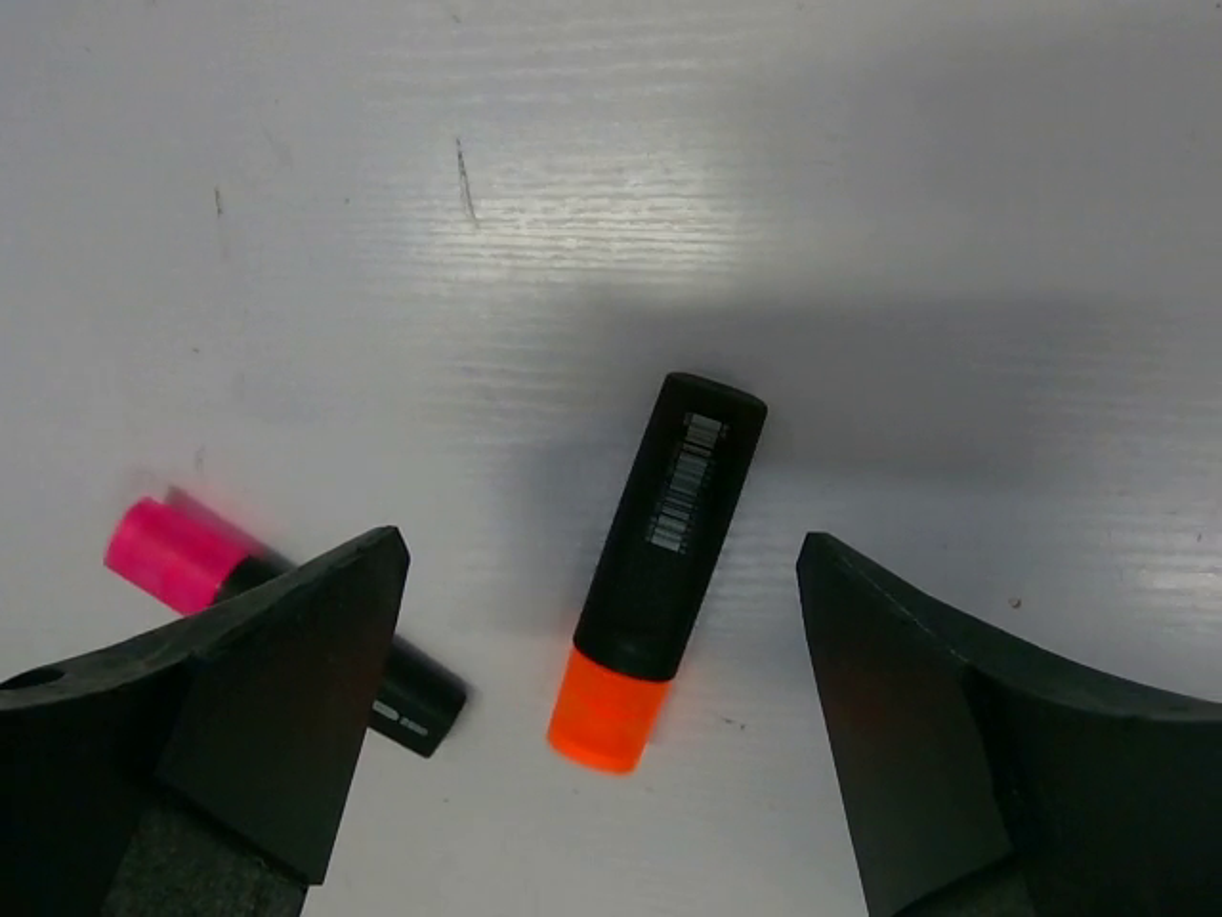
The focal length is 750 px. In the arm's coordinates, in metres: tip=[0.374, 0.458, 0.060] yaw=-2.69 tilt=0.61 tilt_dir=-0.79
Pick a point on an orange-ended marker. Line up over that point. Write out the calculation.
Orange-ended marker: pixel (653, 570)
Spot straight below the gripper: (626, 507)
Error right in the picture ≈ 0.007 m
Error up in the picture ≈ -0.015 m
Picture right, in the arm's axes = (cos(yaw), sin(yaw)) = (cos(-2.69), sin(-2.69)) = (-0.900, -0.436)
Picture up, in the arm's axes = (-sin(yaw), cos(yaw)) = (0.436, -0.900)
Move = error right × picture right + error up × picture up = 0.007 × (-0.900, -0.436) + (-0.015) × (0.436, -0.900) = (-0.013, 0.010) m
Target = tip + move = (0.374, 0.458) + (-0.013, 0.010) = (0.361, 0.468) m
Distance to move = √((-0.013)² + 0.010²) = 0.016 m
Lined up to begin with (within 0.02 m)? 0.016 < 0.02, so yes
